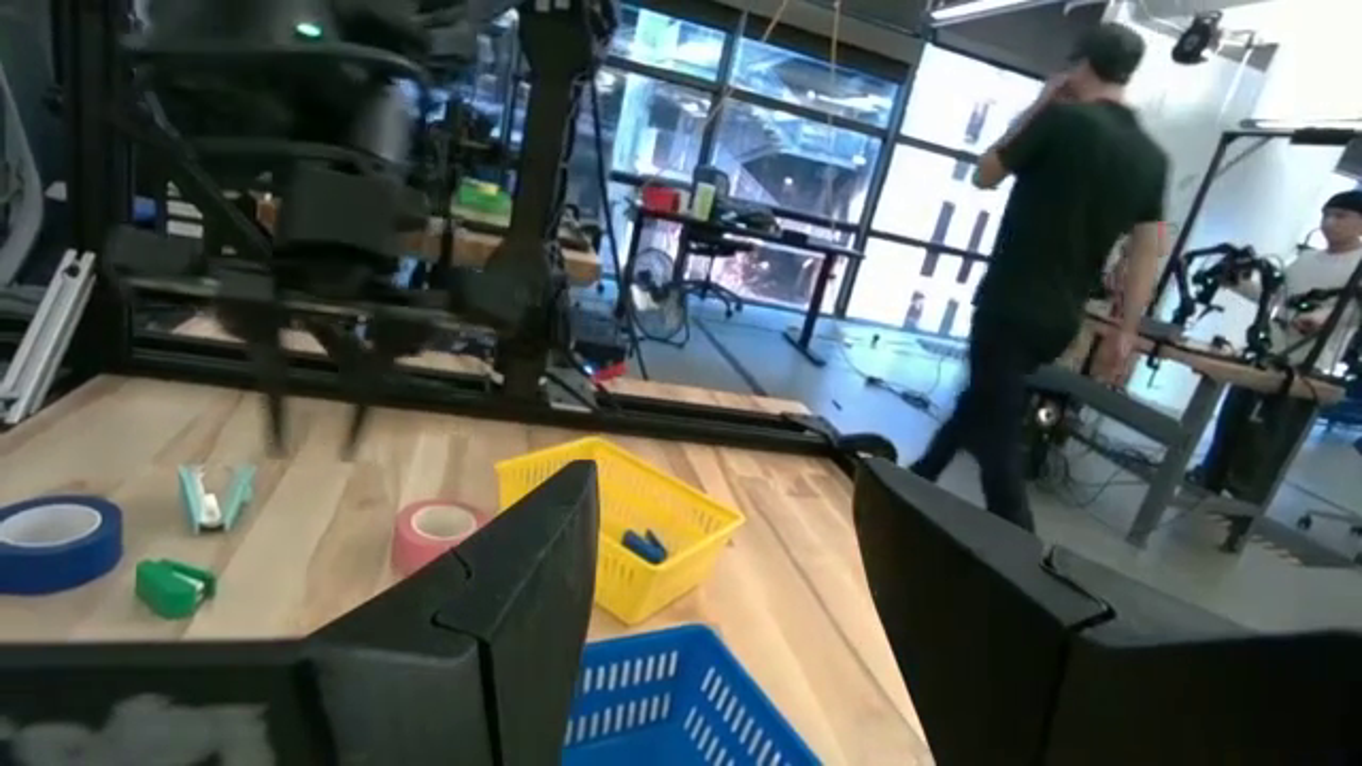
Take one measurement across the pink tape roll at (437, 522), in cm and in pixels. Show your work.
Real span ≈ 5.7 cm
Edges: (392, 551), (466, 504)
Span in pixels = √((466 - 392)² + (551 - 504)²) = 88 px
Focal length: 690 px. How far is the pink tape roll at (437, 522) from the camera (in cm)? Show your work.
Distance = focal length · real span / span in pixels = 690 · 5.7 / 88 = 44.7 cm
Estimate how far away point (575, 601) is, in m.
0.090
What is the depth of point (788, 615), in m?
0.491
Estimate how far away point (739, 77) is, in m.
4.274
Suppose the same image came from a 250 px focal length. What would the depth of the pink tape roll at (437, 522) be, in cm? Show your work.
Distance = focal length · real span / span in pixels = 250 · 5.7 / 88 = 16.2 cm
